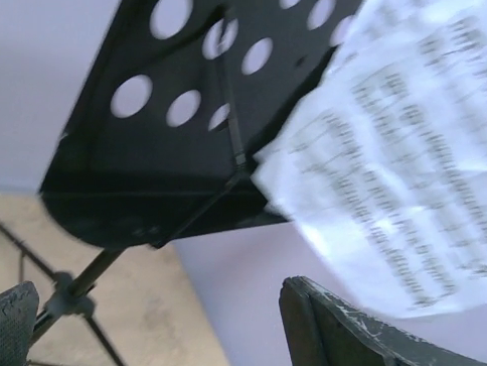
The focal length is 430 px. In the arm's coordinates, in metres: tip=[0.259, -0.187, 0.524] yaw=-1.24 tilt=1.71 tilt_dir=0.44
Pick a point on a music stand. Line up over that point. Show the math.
Music stand: pixel (148, 184)
Where the gripper would land: below the image
Gap right in the image ≈ 0.011 m
Gap up in the image ≈ 0.122 m
Image right, in the arm's axes = (cos(yaw), sin(yaw)) = (cos(-1.24), sin(-1.24)) = (0.325, -0.946)
Image up, in the arm's axes = (-sin(yaw), cos(yaw)) = (0.946, 0.325)
Move = gap right × image right + gap up × image up = 0.011 × (0.325, -0.946) + 0.122 × (0.946, 0.325) = (0.119, 0.029) m
Target = tip + move = (0.259, -0.187) + (0.119, 0.029) = (0.378, -0.158) m
Distance to move = √(0.119² + 0.029²) = 0.122 m
Lined up already (within 0.02 m)? 0.122 ≥ 0.02, so no
